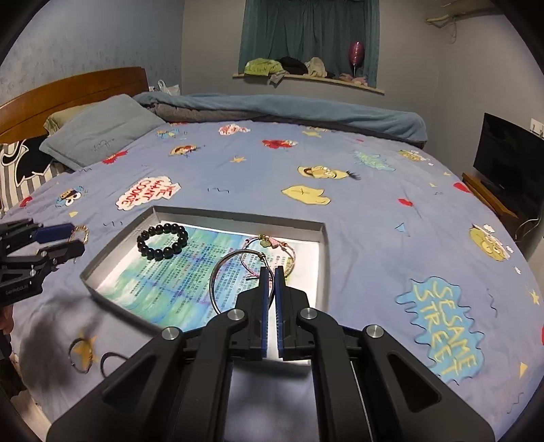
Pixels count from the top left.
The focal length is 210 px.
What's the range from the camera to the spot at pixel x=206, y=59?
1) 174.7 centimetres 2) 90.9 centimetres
1
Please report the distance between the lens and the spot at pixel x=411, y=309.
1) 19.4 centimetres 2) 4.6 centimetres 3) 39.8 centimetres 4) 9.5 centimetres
1
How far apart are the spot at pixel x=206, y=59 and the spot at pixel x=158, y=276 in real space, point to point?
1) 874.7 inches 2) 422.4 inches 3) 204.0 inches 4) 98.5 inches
4
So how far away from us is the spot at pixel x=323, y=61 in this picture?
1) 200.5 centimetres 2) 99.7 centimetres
1
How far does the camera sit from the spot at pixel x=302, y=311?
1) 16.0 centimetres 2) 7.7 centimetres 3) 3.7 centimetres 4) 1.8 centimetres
2
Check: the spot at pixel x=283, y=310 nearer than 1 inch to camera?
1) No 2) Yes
1
